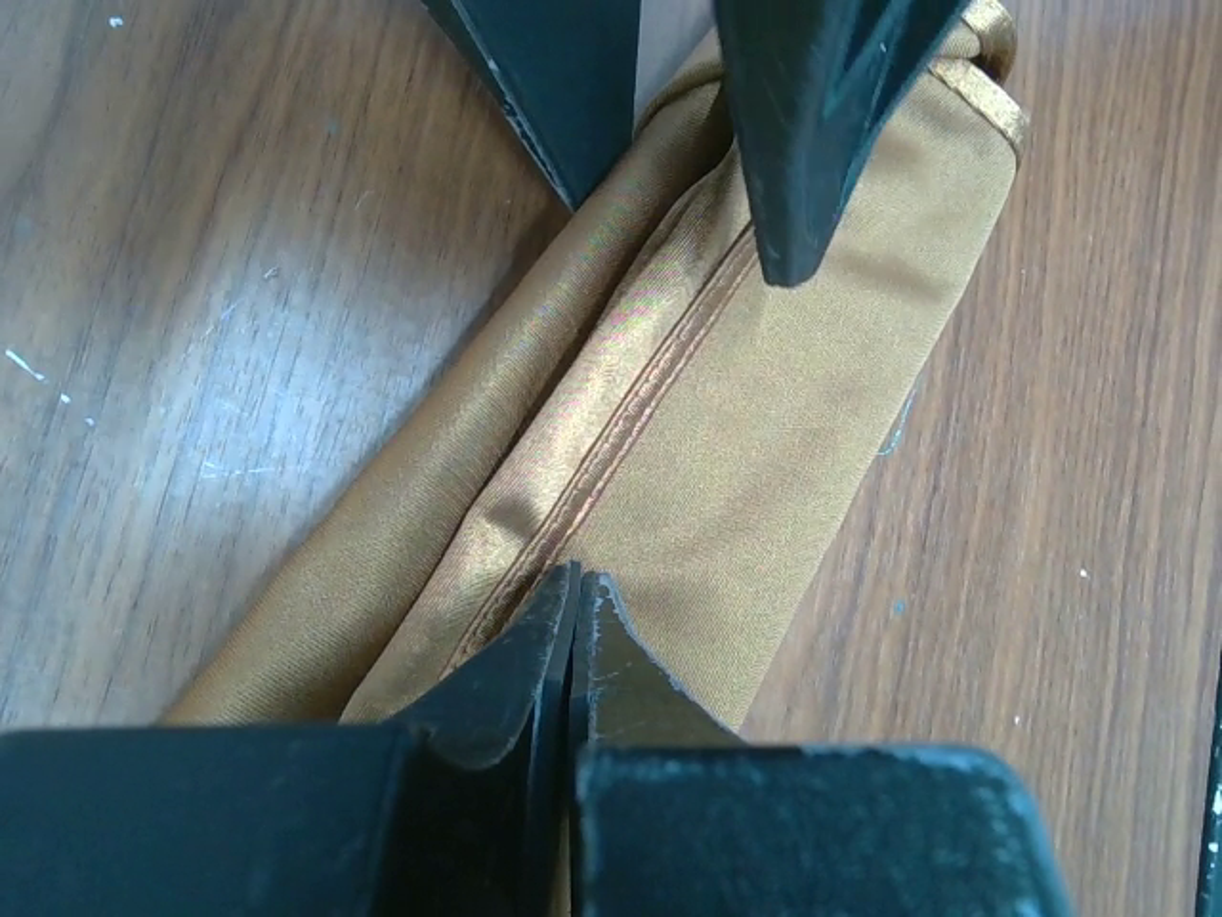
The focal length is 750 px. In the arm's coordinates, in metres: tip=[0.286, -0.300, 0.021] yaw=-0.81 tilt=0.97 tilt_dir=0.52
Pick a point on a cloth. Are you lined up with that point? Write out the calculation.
Cloth: at (669, 421)
Spot straight below the gripper: (568, 584)
Gap right in the picture: about 0.018 m
Gap up in the picture: about 0.034 m
Picture right, in the arm's axes = (cos(yaw), sin(yaw)) = (cos(-0.81), sin(-0.81)) = (0.689, -0.724)
Picture up, in the arm's axes = (-sin(yaw), cos(yaw)) = (0.724, 0.689)
Move = gap right * picture right + gap up * picture up = 0.018 * (0.689, -0.724) + 0.034 * (0.724, 0.689) = (0.037, 0.010) m
Goal = tip + move = (0.286, -0.300) + (0.037, 0.010) = (0.323, -0.290) m
Distance to move = sqrt(0.037^2 + 0.010^2) = 0.038 m
Lined up (within 0.02 m)? 0.038 >= 0.02, so no
